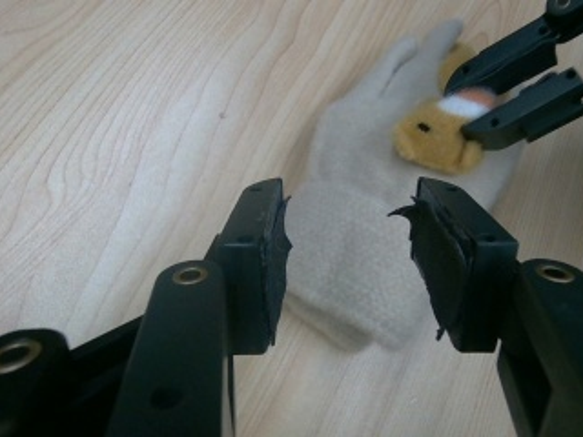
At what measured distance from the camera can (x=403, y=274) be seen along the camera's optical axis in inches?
6.42

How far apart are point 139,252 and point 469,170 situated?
0.156 meters

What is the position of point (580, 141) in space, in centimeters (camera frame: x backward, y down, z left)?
(-26.0, -5.5, -20.3)

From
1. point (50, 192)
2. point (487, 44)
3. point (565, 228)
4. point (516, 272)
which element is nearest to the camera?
point (516, 272)

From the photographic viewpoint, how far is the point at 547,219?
236mm

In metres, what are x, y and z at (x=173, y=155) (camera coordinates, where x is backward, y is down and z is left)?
(-0.217, -0.034, 0.062)

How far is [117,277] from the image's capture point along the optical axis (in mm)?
194

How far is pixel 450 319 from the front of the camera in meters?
0.081

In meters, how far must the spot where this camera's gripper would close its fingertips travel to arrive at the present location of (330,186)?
0.085

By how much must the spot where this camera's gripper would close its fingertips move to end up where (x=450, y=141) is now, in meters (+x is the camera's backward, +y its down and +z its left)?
(-0.043, -0.026, -0.049)

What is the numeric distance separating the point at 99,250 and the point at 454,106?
0.172m

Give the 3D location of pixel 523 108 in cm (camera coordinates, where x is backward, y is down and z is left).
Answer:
(-13.4, -3.9, -8.3)

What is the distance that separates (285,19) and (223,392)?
10.09 inches

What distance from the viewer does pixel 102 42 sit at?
9.21 inches

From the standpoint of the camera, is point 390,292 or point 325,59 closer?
point 390,292

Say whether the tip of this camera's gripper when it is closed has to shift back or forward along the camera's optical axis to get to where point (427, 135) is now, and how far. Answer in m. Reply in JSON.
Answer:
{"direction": "forward", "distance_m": 0.047}

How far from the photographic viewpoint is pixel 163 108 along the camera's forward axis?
8.88 inches

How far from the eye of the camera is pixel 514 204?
0.775 ft

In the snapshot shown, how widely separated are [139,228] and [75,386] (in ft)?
0.470

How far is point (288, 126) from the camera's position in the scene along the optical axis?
0.762 feet

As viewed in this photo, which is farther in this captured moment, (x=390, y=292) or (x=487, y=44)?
(x=487, y=44)

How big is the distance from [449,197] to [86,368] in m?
0.082

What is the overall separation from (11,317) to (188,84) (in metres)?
0.145

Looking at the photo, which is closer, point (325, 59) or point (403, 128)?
point (403, 128)

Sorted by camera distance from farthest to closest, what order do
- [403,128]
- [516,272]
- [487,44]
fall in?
[487,44] → [403,128] → [516,272]

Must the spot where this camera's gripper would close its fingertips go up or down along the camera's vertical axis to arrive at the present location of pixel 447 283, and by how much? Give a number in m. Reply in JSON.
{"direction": "down", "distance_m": 0.019}

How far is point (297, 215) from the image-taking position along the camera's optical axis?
192 millimetres
